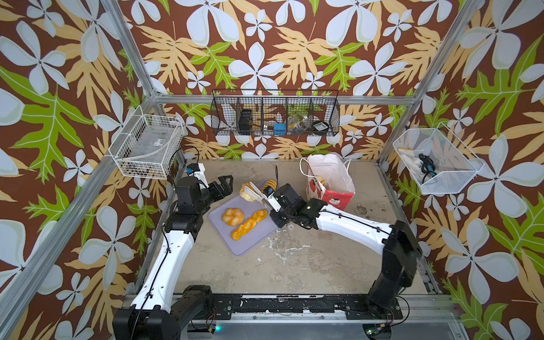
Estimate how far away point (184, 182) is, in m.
0.583
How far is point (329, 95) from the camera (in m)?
0.961
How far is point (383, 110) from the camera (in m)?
1.026
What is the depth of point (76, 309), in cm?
57.4
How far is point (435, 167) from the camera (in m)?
0.819
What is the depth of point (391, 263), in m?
0.446
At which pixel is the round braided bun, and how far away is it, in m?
(232, 217), 0.963 m
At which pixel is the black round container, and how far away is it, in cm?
(320, 126), 97.5 cm
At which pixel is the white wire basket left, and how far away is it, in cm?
(149, 144), 81.0 cm
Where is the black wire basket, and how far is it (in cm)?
(246, 113), 99.4 cm
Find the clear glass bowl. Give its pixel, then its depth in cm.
(300, 124), 97.1 cm
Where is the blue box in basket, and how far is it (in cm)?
(279, 129), 97.0 cm
